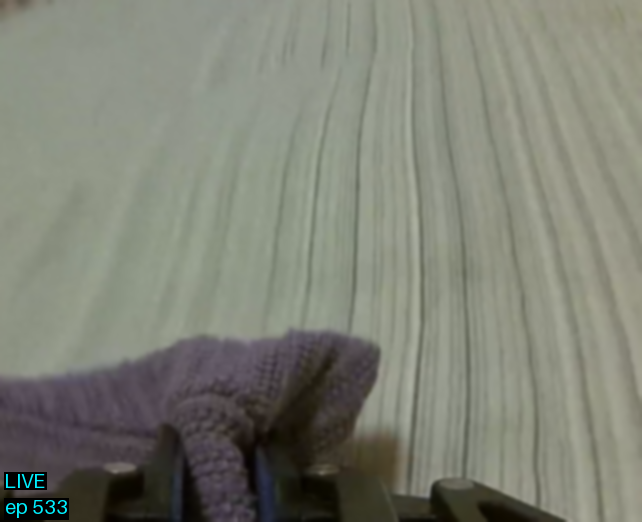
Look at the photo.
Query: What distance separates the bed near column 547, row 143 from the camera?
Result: around 35.1 centimetres
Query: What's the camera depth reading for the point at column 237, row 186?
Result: around 39.6 centimetres
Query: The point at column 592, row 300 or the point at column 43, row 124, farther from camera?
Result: the point at column 43, row 124
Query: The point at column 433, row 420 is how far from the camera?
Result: around 22.9 centimetres
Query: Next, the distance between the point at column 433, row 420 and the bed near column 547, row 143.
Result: around 20.4 centimetres
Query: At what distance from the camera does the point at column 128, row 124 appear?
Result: around 52.9 centimetres
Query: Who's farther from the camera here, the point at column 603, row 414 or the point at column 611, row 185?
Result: the point at column 611, row 185
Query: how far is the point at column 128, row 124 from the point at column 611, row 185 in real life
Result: around 41.2 centimetres
